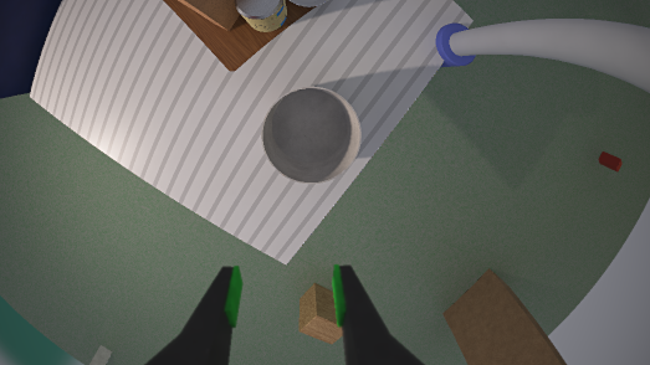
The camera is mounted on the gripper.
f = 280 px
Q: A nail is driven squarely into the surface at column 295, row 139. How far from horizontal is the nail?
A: About 90°.
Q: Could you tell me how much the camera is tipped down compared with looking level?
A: About 70°.
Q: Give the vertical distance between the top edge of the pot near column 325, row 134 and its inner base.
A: About 117 mm.
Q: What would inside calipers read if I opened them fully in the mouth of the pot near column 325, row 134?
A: About 145 mm.
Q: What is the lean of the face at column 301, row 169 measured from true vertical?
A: About 1°.
